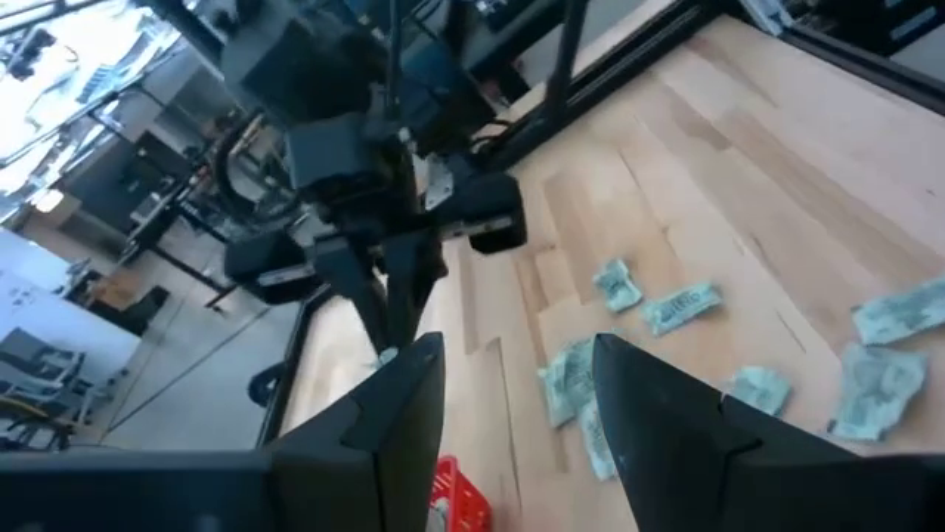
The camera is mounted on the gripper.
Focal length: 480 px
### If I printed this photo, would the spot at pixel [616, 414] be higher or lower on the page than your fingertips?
The spot at pixel [616, 414] is lower in the photo.

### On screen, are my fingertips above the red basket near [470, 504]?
Yes.

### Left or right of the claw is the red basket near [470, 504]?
I'd say left.

